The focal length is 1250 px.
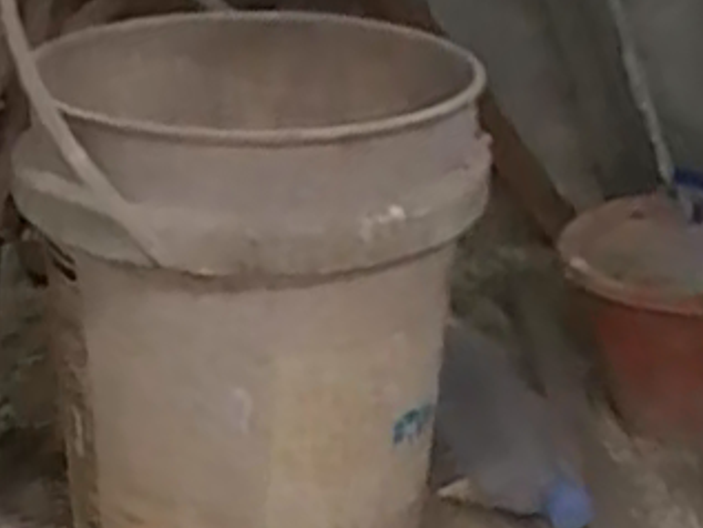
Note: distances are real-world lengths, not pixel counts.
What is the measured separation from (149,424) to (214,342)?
93 millimetres

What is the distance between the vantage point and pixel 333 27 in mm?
903

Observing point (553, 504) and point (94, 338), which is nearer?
point (94, 338)

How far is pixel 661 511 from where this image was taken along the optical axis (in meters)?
0.97

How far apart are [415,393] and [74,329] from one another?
0.22 meters

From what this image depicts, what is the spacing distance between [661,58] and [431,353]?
0.56 meters

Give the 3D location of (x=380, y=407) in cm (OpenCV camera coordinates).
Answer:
(1.7, 8.8, 77.6)

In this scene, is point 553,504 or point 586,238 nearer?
point 553,504

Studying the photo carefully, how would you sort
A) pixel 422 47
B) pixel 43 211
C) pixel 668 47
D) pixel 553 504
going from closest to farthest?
pixel 43 211 < pixel 422 47 < pixel 553 504 < pixel 668 47

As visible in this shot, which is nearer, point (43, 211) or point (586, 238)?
point (43, 211)

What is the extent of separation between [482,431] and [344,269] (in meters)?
0.37

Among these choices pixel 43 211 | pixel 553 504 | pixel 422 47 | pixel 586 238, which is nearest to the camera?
pixel 43 211

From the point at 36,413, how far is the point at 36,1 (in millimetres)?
415

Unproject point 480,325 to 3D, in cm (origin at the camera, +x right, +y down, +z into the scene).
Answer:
(11.6, 5.6, 115.8)

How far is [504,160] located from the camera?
134.9cm

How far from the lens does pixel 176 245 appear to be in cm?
68.3

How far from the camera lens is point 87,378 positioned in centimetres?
78.8

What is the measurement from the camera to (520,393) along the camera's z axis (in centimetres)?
108.0

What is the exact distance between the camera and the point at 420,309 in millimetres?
756

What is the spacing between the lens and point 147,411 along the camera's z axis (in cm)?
77.6

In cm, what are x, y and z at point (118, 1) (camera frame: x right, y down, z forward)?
(-18.1, -20.5, 96.9)

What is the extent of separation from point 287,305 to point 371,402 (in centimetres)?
10.2

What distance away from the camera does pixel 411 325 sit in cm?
75.4
